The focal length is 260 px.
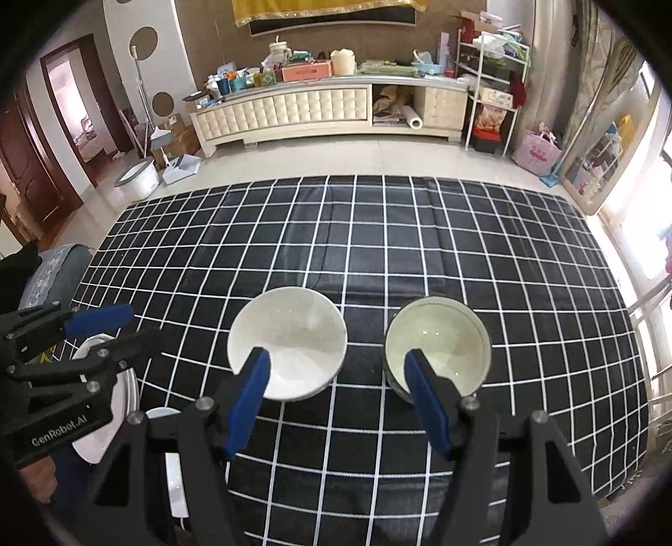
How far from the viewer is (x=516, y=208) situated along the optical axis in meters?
0.388

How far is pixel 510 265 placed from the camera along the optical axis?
0.320 metres

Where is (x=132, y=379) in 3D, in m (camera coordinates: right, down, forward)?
(-0.251, 0.117, 0.227)

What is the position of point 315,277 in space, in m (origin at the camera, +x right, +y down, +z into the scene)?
(-0.028, -0.010, 0.333)

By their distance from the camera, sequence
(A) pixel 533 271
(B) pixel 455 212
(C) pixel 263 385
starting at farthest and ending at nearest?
(B) pixel 455 212
(A) pixel 533 271
(C) pixel 263 385

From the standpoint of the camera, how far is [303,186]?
44.6cm

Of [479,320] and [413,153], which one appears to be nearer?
[479,320]

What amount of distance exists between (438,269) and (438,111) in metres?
1.473

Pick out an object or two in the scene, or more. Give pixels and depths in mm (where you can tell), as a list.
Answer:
- cabinet (318, 110): 1283 mm
- patterned bowl (439, 345): 257 mm
- white bowl (289, 339): 275 mm
- windows (643, 219)

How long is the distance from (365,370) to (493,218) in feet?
1.106

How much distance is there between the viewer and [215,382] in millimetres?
261

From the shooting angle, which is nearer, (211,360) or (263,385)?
(263,385)

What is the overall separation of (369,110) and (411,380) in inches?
63.54

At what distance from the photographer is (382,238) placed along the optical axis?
1.186ft

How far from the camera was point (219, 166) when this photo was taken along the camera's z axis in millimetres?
1407

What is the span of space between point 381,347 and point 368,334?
0.021 m

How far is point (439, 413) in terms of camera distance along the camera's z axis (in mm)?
73

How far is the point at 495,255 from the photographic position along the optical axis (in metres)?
0.331
